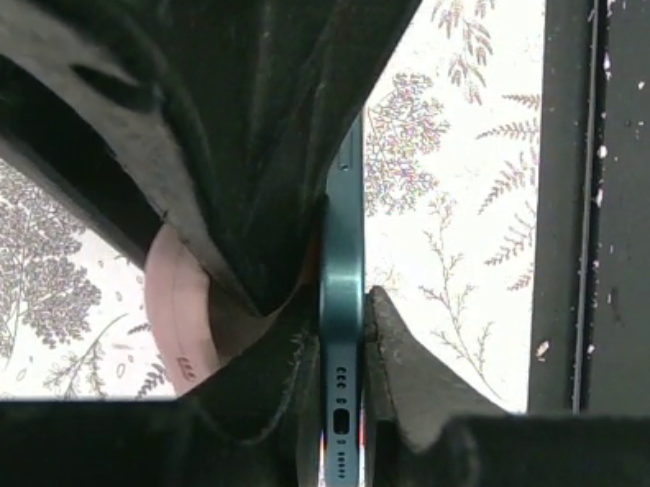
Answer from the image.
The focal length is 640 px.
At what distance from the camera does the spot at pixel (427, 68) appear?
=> 35.8 cm
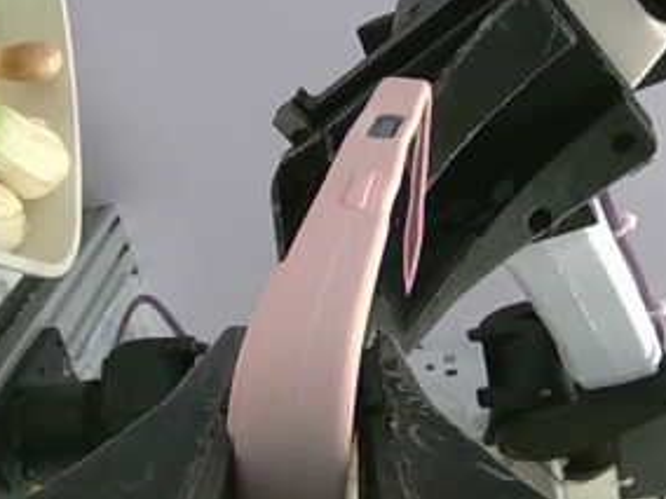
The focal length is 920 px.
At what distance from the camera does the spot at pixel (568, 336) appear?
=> 53.3 cm
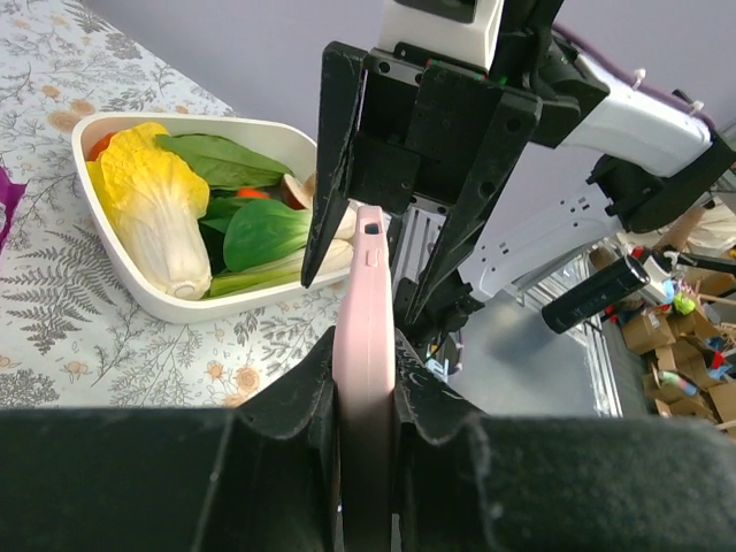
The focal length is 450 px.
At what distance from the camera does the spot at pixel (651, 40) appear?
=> 64.6 cm
